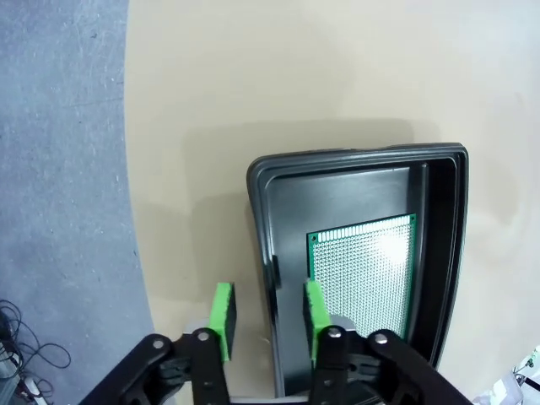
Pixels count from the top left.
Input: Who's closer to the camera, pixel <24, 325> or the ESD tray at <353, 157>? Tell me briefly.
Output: The ESD tray at <353, 157>, it seems.
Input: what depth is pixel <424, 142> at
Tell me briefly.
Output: Maybe 18 cm.
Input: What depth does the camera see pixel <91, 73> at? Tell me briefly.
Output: About 84 cm from the camera.
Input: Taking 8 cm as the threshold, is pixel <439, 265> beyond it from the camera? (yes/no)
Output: Yes.
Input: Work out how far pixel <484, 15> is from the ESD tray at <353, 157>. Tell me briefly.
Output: They're about 21 cm apart.
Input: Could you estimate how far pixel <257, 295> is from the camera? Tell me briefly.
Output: About 18 cm from the camera.
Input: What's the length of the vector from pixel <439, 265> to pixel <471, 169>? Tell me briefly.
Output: Somewhere around 8 cm.
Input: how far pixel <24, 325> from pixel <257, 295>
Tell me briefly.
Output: Best guess: 139 cm.
